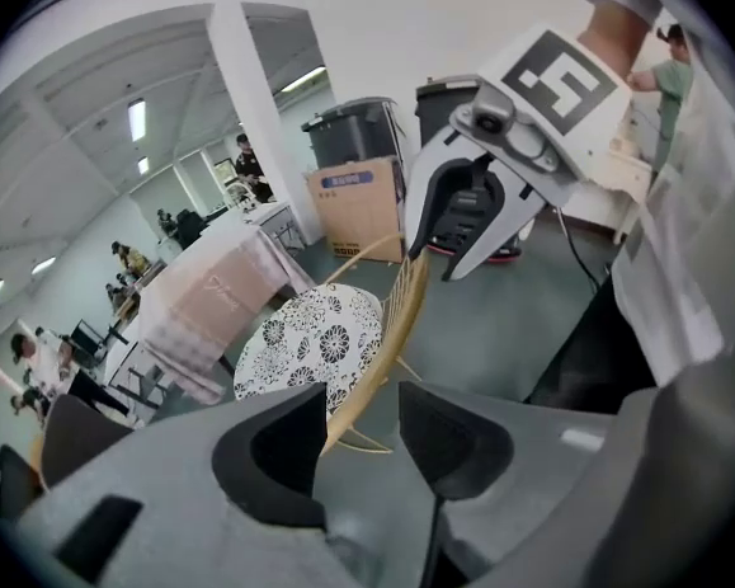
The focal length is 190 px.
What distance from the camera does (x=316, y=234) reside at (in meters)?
1.824

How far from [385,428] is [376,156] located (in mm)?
1534

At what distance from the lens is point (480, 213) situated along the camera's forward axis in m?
0.947

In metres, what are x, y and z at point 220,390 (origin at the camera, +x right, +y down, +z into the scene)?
(-0.595, 0.395, 0.617)

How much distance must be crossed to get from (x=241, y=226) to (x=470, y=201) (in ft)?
3.827

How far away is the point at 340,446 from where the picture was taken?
0.666 m

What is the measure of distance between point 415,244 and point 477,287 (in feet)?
3.432

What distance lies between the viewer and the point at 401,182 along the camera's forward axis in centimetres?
103.0

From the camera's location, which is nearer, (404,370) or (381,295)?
(404,370)

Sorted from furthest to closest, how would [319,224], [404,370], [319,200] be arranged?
1. [319,224]
2. [319,200]
3. [404,370]

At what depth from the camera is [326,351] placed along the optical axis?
456 millimetres

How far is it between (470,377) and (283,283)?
3.008 feet

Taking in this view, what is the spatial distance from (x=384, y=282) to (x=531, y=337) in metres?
0.880

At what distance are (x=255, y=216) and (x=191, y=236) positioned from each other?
9.785 feet

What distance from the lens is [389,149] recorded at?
45.05 inches

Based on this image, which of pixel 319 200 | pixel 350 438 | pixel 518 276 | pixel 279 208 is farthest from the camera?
pixel 279 208

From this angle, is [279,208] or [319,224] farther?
[319,224]

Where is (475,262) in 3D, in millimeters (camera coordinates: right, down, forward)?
(84, -25, 137)

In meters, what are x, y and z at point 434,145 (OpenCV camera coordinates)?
(0.053, -0.117, 0.123)

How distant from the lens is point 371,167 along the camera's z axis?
3.079 ft

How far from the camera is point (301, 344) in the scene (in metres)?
0.488

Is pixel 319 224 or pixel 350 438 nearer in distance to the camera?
pixel 350 438

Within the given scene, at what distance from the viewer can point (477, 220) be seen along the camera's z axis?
981 mm
